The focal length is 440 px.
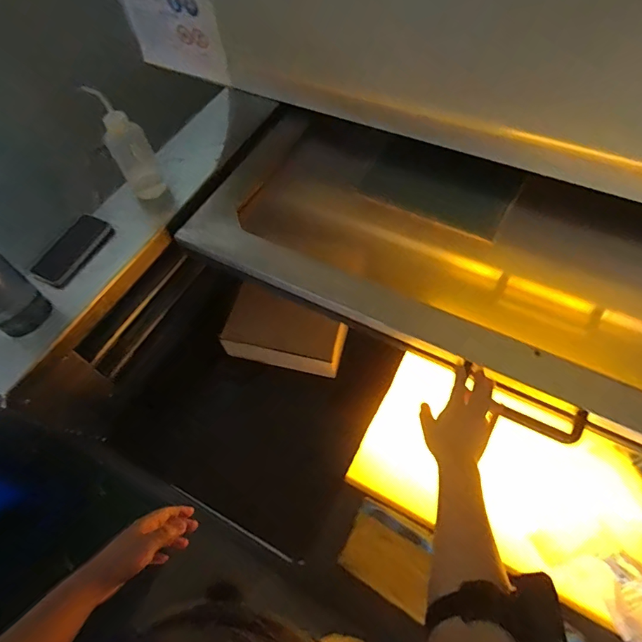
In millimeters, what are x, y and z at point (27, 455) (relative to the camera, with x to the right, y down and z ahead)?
(-809, 371, 1212)

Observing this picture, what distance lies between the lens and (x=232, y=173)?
94.7 centimetres

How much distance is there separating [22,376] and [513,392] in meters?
0.792

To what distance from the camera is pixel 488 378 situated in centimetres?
67.7

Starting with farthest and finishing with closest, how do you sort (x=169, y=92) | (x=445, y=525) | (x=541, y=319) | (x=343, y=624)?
(x=169, y=92) > (x=541, y=319) > (x=343, y=624) > (x=445, y=525)

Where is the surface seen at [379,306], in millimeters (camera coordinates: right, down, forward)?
(118, -29, 887)

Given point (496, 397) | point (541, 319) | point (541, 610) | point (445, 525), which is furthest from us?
point (541, 319)

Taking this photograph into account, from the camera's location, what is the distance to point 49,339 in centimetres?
74.4

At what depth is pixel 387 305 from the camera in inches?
34.96

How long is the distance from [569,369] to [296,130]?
76.0cm

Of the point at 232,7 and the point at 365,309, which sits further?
the point at 365,309

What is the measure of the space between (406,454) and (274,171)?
0.659 meters

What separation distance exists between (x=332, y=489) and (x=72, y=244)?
69.0 cm

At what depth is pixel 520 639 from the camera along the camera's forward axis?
1.222 feet

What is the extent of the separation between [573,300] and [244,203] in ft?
2.234

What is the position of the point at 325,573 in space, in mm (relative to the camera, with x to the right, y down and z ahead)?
(8, 464, 806)

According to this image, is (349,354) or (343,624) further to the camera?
(349,354)

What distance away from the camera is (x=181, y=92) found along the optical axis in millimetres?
998

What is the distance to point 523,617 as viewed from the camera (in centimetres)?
38.4

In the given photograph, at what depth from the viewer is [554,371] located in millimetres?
845

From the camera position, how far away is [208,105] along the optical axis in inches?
40.58

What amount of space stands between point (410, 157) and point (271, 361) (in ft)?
1.814

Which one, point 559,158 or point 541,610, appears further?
point 559,158
